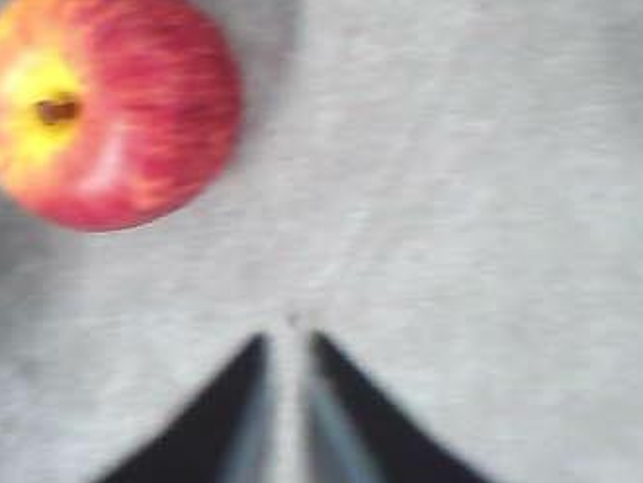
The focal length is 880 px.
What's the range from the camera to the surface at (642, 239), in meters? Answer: Approx. 0.248 meters
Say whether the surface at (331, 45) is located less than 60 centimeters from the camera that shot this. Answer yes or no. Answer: Yes
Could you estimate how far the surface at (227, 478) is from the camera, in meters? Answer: Approx. 0.088 meters
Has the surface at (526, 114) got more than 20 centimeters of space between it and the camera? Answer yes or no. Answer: Yes
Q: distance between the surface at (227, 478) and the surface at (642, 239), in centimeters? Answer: Approx. 18.9 centimeters
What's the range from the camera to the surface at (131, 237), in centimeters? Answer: Approx. 30.4 centimeters
